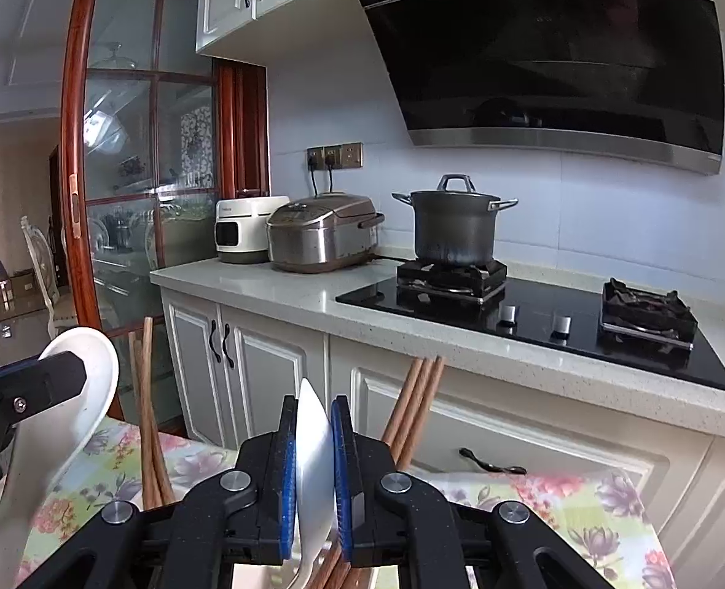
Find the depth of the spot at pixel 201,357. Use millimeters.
Around 1110 millimetres.
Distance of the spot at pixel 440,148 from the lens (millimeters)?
Around 1119 millimetres.
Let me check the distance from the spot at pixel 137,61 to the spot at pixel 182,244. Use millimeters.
Around 818 millimetres.
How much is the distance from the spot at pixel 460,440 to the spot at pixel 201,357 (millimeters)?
Around 839 millimetres.
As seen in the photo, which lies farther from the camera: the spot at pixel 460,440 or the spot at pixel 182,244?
The spot at pixel 182,244.
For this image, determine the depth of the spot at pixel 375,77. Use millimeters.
Around 1178 millimetres.
